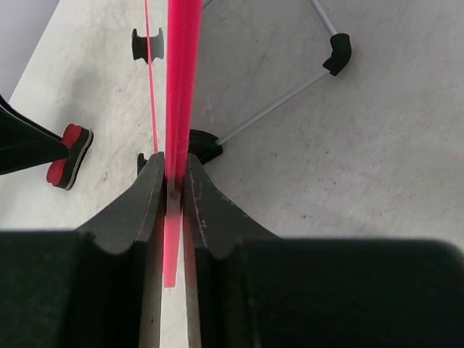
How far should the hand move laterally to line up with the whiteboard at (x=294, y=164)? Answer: 2.8 in to the right
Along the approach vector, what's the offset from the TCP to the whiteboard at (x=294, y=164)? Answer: approximately 1.7 in
